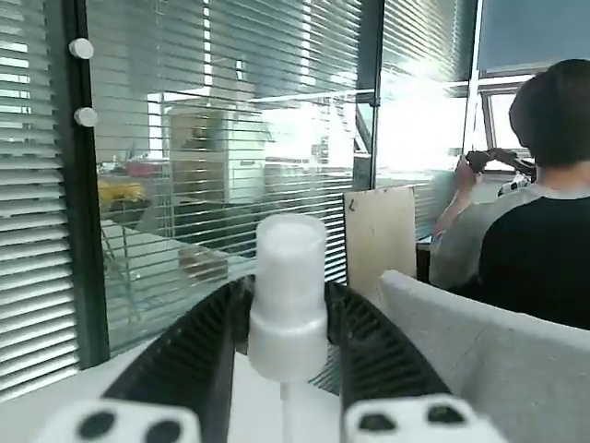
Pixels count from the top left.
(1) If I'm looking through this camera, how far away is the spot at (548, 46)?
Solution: 155.3 cm
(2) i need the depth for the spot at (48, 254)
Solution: 61.2 cm
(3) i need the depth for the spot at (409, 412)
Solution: 7.6 cm
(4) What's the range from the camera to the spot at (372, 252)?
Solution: 121.9 cm
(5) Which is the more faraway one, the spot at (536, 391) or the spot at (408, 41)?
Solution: The spot at (408, 41)
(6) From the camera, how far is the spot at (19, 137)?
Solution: 55.6 cm
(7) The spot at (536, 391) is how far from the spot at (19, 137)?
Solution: 70.9 cm
